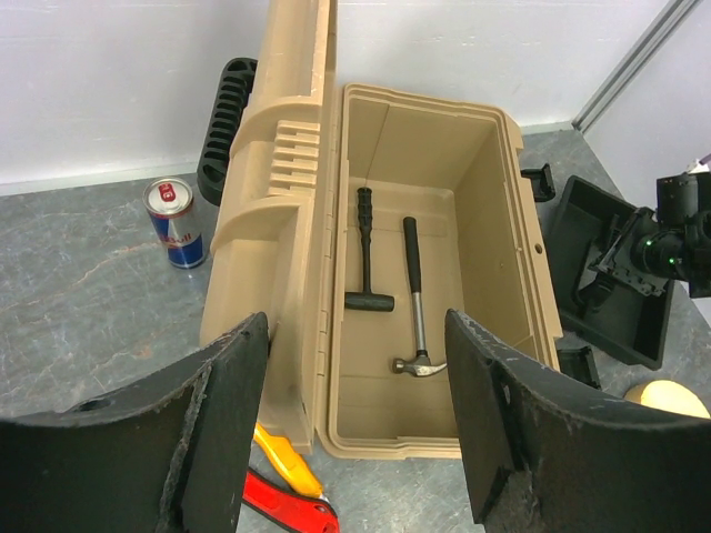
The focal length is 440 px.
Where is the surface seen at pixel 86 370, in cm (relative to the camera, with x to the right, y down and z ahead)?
(-32.3, 12.0, 50.3)

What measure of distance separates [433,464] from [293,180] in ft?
1.51

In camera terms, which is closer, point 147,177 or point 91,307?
point 91,307

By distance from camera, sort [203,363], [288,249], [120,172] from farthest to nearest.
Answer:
[120,172] > [288,249] > [203,363]

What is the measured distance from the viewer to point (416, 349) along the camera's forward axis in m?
0.58

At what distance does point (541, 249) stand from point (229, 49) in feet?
1.48

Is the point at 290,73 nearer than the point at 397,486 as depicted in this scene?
Yes

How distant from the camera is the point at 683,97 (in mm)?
726

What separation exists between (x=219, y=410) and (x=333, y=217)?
1.220ft

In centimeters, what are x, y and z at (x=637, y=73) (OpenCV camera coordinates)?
(50.5, -35.6, 79.0)

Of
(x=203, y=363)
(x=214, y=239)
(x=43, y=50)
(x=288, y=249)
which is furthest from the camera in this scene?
(x=43, y=50)

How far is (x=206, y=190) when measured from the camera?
301 mm

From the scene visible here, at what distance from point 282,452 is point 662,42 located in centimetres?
88.2

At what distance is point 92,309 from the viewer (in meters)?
0.54

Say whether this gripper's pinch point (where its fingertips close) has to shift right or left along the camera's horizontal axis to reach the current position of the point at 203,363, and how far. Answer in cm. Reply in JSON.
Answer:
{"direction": "left", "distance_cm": 3.4}

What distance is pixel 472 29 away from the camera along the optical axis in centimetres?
63.0

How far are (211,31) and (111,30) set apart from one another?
10.7 cm

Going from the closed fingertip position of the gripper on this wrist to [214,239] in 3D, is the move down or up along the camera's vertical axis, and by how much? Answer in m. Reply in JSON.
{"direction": "up", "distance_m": 0.032}

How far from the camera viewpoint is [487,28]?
636 millimetres

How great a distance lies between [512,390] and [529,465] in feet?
0.05

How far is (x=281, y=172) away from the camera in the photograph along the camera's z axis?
187 millimetres

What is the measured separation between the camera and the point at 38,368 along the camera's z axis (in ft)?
1.62

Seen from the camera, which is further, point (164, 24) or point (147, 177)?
point (147, 177)

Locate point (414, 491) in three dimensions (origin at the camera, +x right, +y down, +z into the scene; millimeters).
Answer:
(62, 264, 510)

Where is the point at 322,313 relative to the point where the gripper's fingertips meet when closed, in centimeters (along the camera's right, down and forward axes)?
(-3.4, 2.3, 25.1)

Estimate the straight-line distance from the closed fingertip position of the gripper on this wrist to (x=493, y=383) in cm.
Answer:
6.2

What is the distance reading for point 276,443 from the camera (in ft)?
1.59
